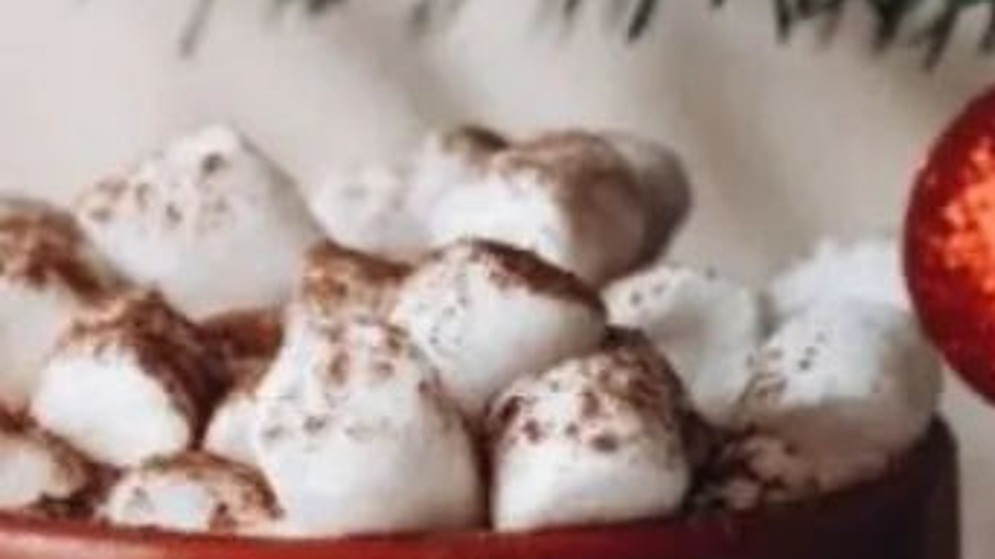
Operator: Teleop here, how wide is the marshmallow seen at <202, 225> so I can set the jaws?
Robot: around 1.9 cm
Operator: Camera distance of the marshmallow seen at <202, 225>?
Robot: around 48.4 cm
